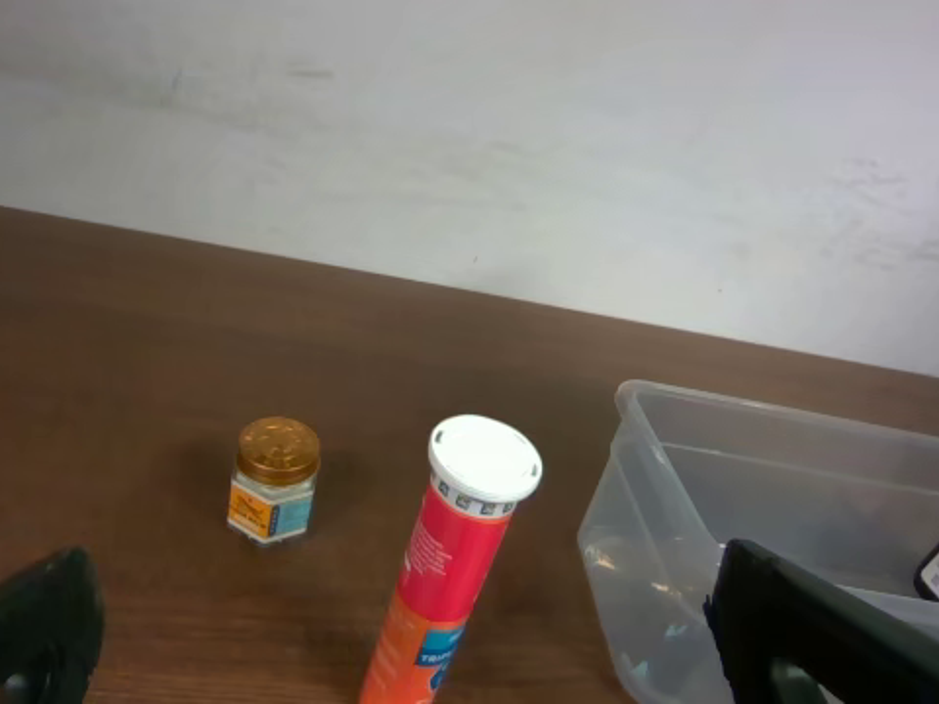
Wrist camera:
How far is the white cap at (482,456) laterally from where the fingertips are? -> right 2.1 cm
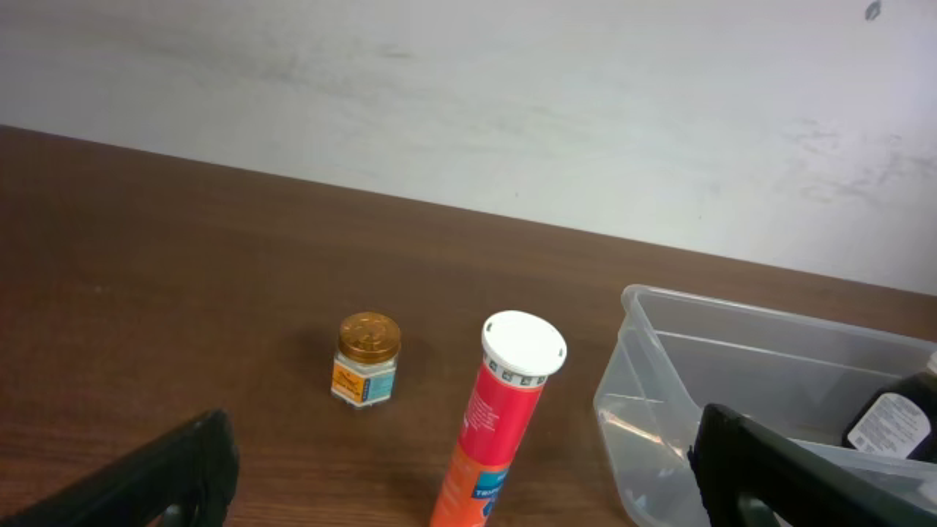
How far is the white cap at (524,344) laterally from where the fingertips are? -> right 2.2 cm
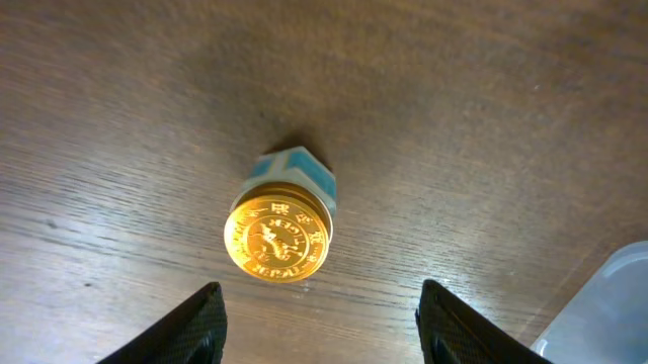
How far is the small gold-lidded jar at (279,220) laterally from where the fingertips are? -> left 1.5 cm
